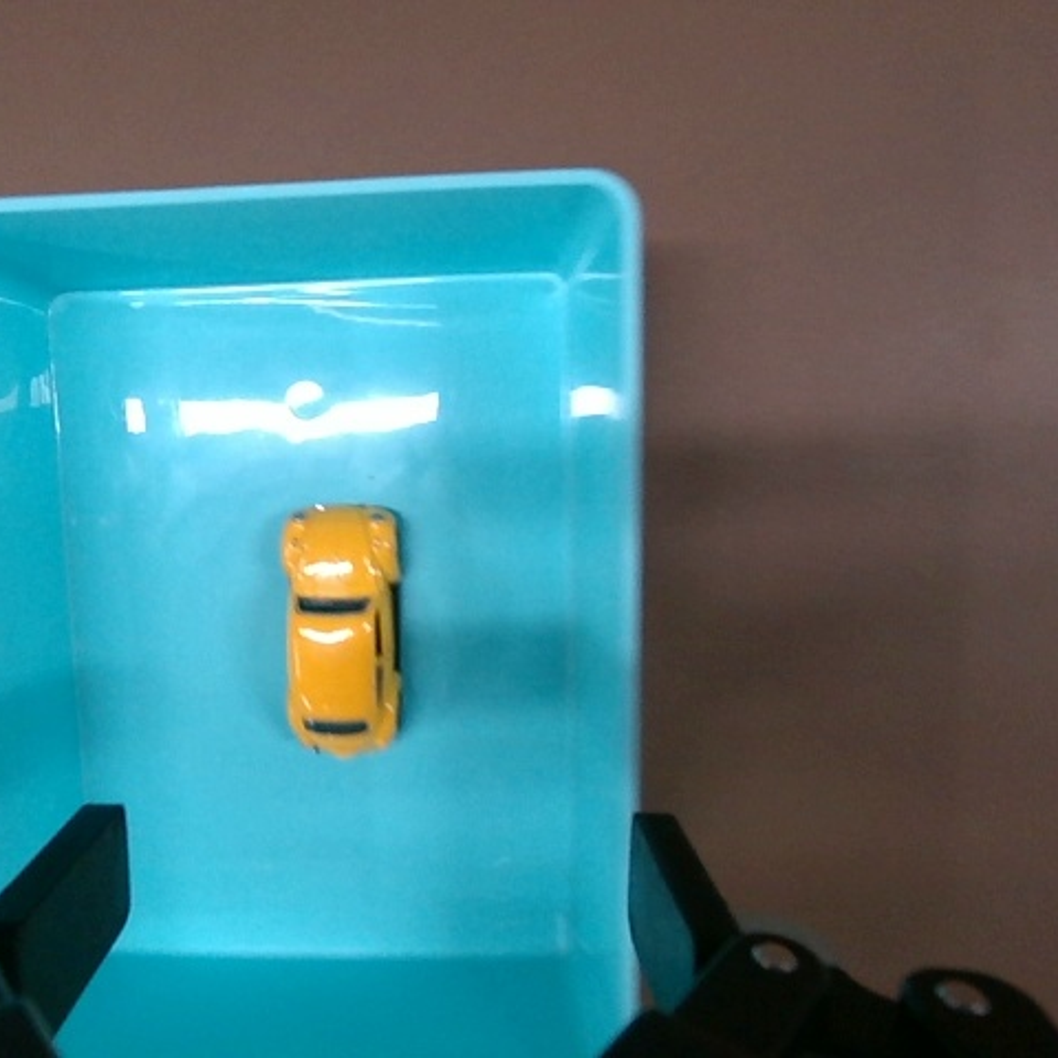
What's the grasp width for the car? Tell me briefly.
In reality, the car is 4.4cm wide.
How long is the car at its longest point? Tell me briefly.
The object referred to as the car is roughly 10.4cm long.
